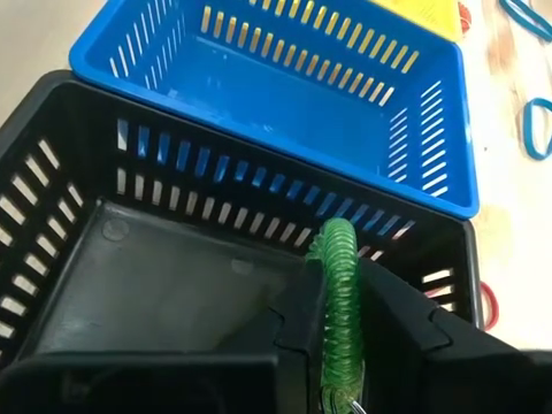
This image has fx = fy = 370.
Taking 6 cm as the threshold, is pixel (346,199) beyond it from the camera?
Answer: yes
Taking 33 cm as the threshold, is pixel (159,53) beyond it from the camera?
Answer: no
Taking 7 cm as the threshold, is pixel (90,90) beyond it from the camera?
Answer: yes
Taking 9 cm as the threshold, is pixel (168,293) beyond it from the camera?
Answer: yes
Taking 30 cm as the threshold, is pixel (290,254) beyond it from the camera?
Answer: no
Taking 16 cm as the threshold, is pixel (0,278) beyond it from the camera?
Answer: no
